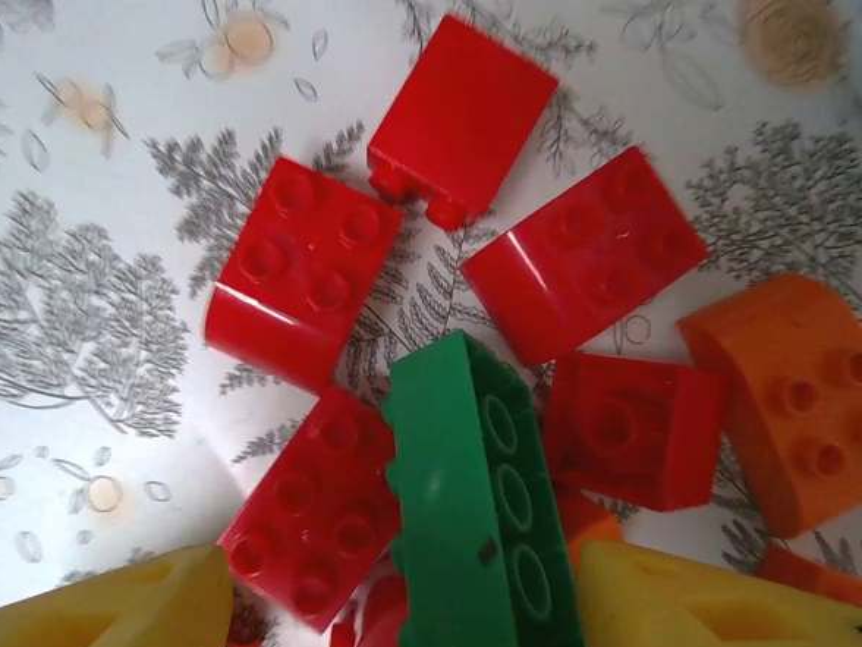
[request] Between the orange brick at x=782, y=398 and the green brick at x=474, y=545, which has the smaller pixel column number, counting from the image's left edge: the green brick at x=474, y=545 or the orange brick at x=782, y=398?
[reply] The green brick
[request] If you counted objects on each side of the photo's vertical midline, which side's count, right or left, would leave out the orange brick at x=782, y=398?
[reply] Left
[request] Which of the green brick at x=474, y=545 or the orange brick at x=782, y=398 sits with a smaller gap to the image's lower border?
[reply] The green brick
